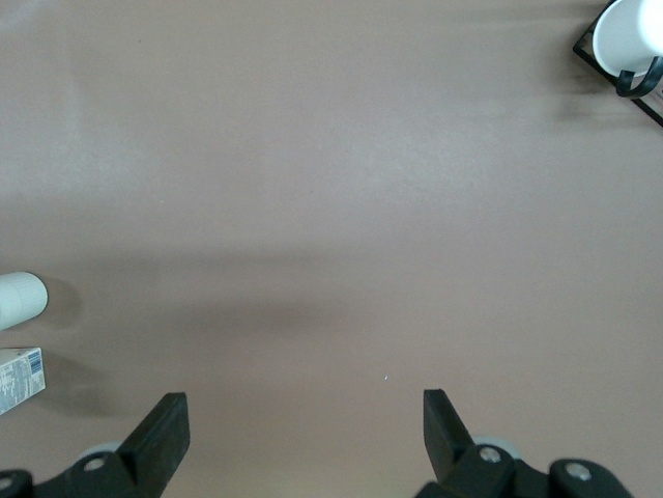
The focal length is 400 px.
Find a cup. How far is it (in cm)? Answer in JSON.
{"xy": [24, 296], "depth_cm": 59.6}
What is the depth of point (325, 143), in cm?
59.5
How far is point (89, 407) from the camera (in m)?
0.675
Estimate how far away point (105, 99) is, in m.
0.601
